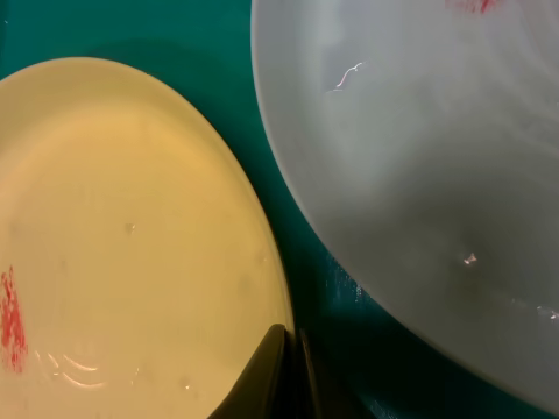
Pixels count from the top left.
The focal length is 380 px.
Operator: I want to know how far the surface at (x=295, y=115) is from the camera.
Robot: 10.9 centimetres.
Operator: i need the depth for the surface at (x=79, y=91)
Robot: 13.9 centimetres.
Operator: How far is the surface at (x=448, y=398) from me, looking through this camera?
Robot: 9.6 centimetres.
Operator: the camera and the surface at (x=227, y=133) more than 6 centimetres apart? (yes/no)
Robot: Yes.
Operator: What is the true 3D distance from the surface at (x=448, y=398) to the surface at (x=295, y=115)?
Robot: 8.7 centimetres.
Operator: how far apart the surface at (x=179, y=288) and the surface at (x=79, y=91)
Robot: 8.1 centimetres.
